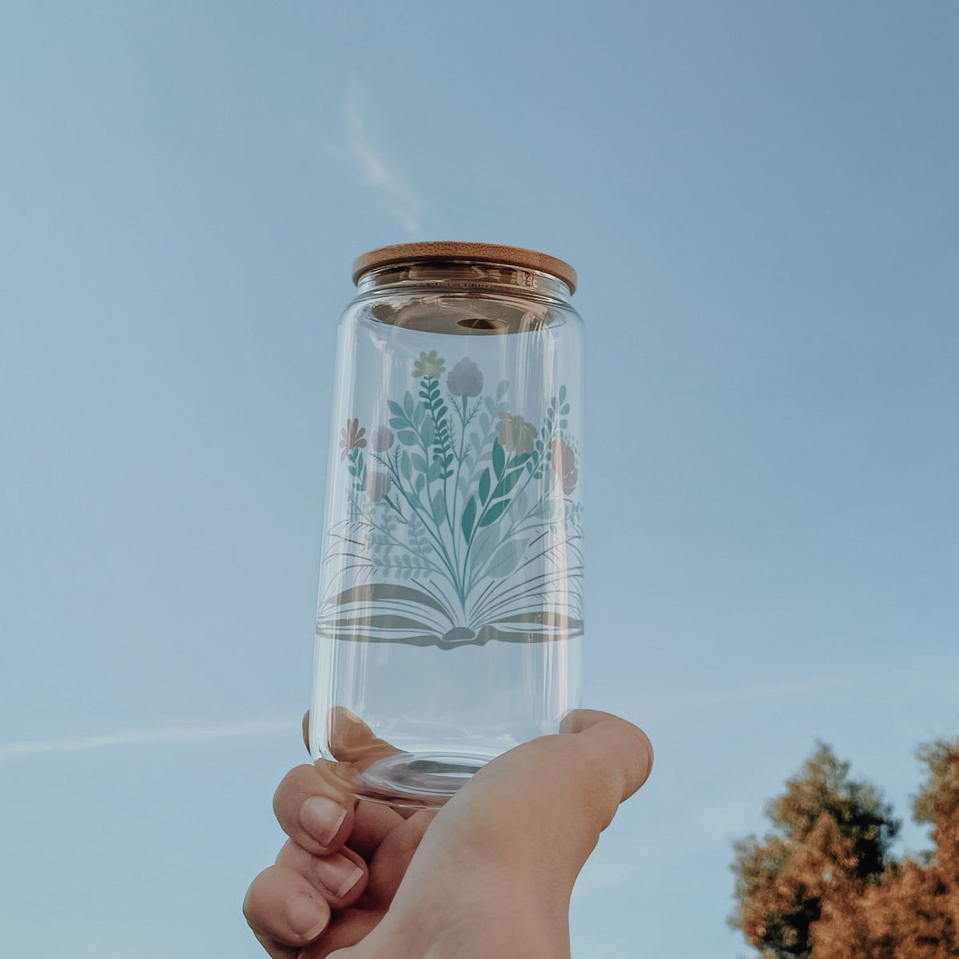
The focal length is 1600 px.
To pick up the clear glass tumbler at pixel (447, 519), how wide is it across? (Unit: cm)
roughly 7.2 cm
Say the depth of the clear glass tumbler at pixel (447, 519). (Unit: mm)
That's 446 mm.
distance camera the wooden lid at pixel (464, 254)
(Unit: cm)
It's about 44.8 cm away.
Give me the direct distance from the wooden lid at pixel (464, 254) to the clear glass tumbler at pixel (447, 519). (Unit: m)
I'd say 0.074 m.
